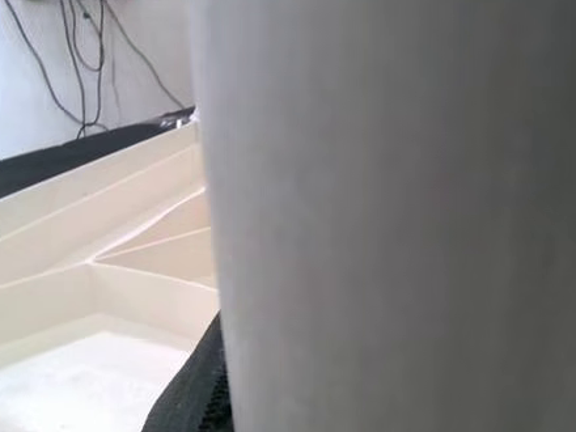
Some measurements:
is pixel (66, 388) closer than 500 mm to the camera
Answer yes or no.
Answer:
yes
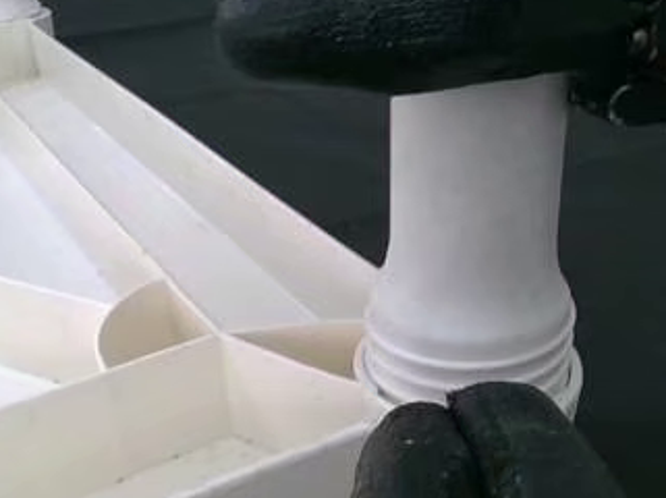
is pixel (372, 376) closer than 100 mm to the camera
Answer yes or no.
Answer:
no
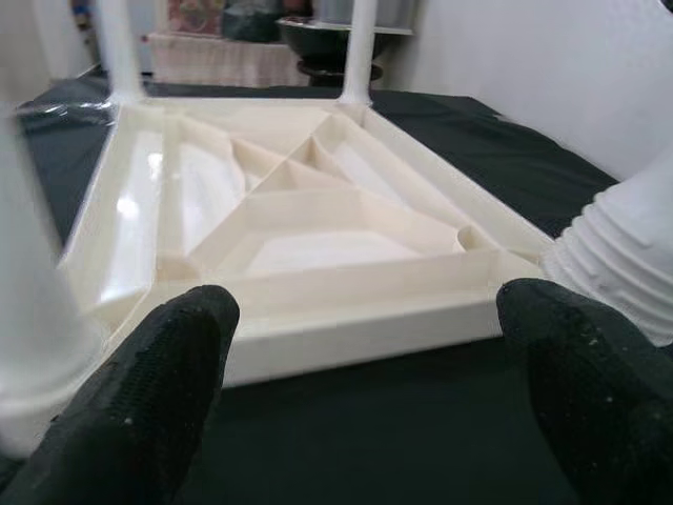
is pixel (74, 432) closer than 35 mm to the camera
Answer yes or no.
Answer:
no
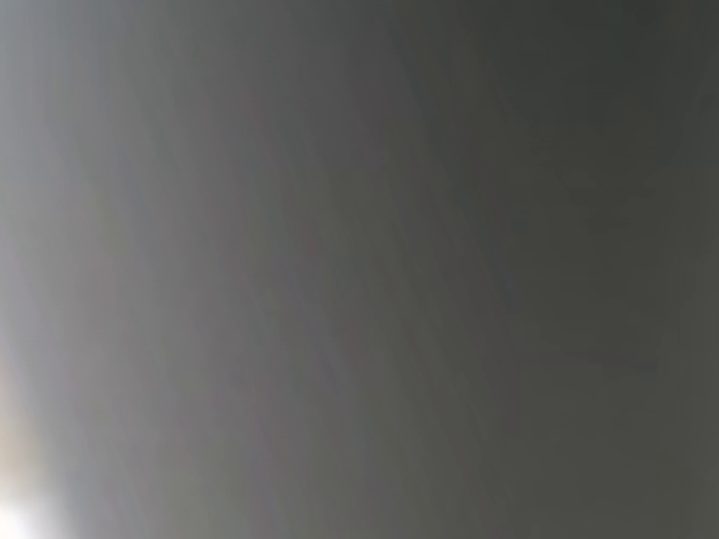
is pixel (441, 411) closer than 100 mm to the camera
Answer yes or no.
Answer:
yes
